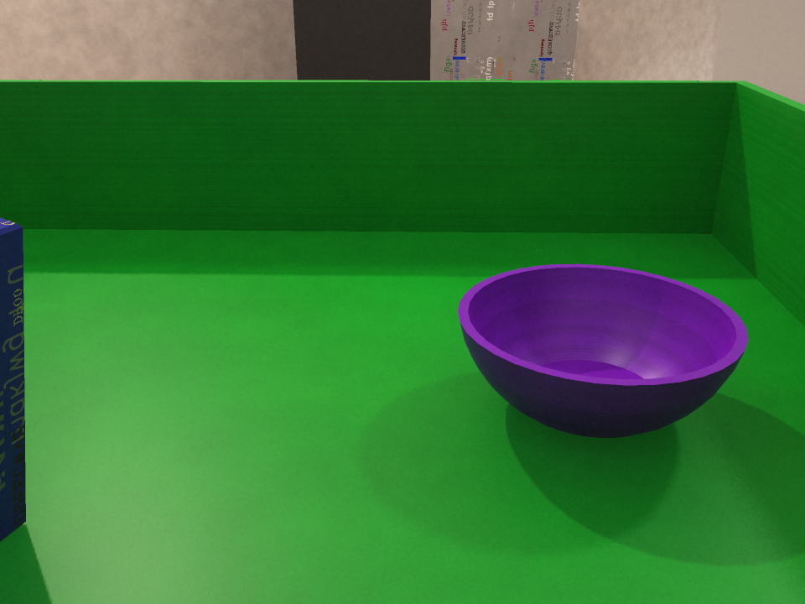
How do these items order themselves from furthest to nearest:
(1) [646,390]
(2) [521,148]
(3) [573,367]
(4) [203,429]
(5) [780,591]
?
(2) [521,148]
(3) [573,367]
(4) [203,429]
(1) [646,390]
(5) [780,591]

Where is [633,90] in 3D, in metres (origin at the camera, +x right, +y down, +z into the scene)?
(0.105, -0.096, 0.355)

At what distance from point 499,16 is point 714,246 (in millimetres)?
1545

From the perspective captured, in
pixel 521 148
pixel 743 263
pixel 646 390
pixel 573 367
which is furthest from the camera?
pixel 521 148

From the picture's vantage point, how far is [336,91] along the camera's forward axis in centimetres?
36.0

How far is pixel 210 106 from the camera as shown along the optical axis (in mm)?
364

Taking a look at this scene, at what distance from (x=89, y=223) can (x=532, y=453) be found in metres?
0.272

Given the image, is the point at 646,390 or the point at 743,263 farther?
the point at 743,263

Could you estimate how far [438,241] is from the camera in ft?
1.226

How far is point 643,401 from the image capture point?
0.634ft

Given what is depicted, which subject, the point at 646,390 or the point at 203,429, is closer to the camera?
the point at 646,390

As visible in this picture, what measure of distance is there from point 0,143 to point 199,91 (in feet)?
0.336

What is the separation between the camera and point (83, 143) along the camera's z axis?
373mm

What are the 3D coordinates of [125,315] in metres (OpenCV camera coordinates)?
(-0.106, 0.005, 0.298)

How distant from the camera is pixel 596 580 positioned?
172mm

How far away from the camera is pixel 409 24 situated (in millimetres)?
2759

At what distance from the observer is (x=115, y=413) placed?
235 millimetres

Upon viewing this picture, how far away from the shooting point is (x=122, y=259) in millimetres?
352

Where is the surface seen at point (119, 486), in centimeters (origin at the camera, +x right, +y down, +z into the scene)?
(-7.3, 4.8, 20.3)

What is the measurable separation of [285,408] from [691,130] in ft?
0.783

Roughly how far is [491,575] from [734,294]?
192 millimetres

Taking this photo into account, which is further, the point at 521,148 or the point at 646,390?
the point at 521,148
